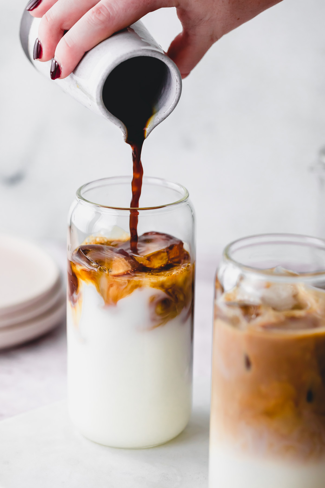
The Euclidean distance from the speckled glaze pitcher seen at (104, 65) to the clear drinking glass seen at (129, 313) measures 5.0 inches.
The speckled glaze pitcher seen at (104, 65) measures 1.8 inches across.
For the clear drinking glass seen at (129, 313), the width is 2.6 inches.
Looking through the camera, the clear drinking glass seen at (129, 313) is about 17.3 inches away.
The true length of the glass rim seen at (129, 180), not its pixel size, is 2.5 inches.
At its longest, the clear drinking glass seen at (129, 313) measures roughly 5.6 inches.
